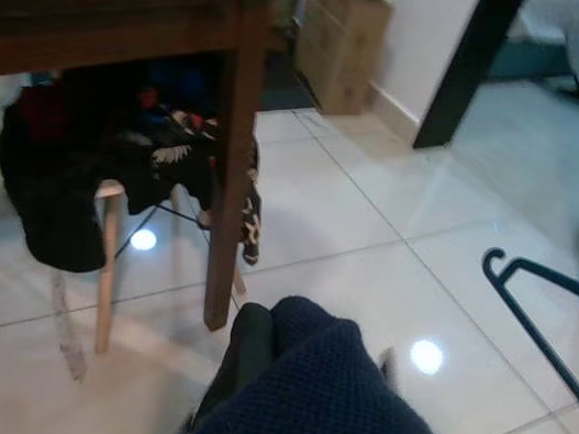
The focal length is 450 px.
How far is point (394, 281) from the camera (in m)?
1.12
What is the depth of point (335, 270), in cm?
111.9
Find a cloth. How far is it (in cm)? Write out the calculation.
Location: (133, 123)
Opposite edges: (4, 177), (216, 156)
Span in the image = sqrt((216 - 4)^2 + (177 - 156)^2) = 213 px
Actual span ≈ 33.1 cm
Depth = focal length * actual span / span in the image = 450 * 33.1 / 213 = 69.9 cm
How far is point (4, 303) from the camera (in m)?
0.94
